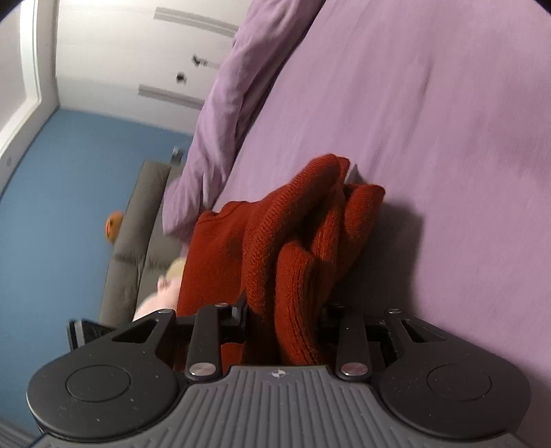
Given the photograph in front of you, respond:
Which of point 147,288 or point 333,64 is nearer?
point 333,64

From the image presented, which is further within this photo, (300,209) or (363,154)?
(363,154)

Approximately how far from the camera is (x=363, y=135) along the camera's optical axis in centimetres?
21.3

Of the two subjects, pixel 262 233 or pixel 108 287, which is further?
pixel 108 287

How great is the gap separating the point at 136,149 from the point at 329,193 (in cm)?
247.9

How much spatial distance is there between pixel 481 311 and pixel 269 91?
2.379 ft

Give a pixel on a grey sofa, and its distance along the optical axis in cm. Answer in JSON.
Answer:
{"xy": [131, 248], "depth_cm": 148.2}

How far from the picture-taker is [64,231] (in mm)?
1519

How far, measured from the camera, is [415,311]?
4.93 inches

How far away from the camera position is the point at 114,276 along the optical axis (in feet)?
4.518

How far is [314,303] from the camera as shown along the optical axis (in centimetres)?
9.4

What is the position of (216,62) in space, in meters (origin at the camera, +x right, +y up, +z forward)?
(-0.501, 1.383, 1.704)

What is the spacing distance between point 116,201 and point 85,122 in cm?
109.4

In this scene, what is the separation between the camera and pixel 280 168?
416 millimetres

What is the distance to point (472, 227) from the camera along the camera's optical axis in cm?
10.2

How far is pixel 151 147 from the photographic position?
2.127 m

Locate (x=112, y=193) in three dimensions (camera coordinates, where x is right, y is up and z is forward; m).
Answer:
(-1.392, 0.333, 1.804)

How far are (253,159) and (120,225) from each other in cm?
139.1
